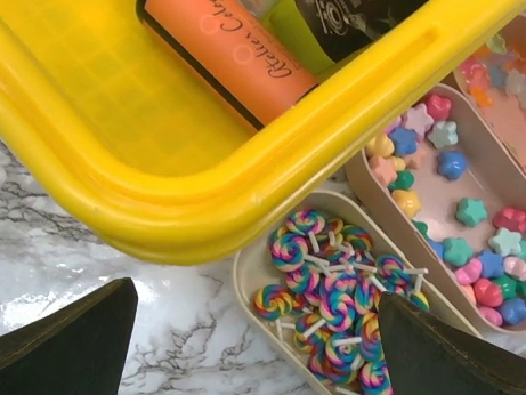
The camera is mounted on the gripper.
<question>From the fingertips, how far forward (along the gripper axis) is the yellow basket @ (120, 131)?</question>
<answer>181 millimetres</answer>
<question>Align with the yellow basket: left or right?</question>
<answer>left</answer>
<question>Is the gap between the fingertips and the tan tray @ (253, 271) smaller than 100 millimetres?</question>
<answer>no</answer>
<question>how much do we shift the wrist sideways to center the fingers on the bottle @ (183, 3)</question>
<answer>left 49 millimetres</answer>
<question>Compute the depth of the bottle @ (183, 3) in camera coordinates.</question>
<answer>279 millimetres</answer>
